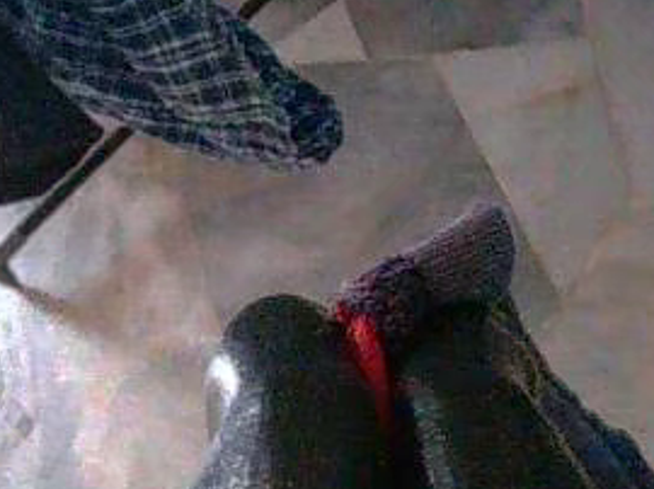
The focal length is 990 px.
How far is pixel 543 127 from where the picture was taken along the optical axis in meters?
0.88

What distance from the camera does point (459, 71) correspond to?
927 mm

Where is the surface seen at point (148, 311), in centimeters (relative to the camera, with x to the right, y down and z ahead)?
(-16.6, 6.2, 89.8)

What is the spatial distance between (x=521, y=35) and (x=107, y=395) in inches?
20.00

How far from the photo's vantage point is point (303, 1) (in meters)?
1.01

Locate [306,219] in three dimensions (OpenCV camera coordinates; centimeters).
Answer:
(-2.0, -2.3, 90.3)

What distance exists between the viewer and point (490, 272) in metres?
0.09

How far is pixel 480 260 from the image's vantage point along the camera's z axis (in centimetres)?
9.0

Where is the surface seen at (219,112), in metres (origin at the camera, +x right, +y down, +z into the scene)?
(-0.051, -0.061, 0.457)

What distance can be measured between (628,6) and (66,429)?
0.64 metres

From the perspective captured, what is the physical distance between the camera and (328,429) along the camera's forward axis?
2.70 inches

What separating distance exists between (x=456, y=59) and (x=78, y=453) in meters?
0.50

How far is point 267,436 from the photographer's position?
6.8 centimetres

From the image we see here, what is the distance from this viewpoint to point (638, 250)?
2.666 feet

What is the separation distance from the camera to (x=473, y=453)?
6.6 cm

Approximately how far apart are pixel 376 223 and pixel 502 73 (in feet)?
0.61

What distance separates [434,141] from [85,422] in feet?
1.33
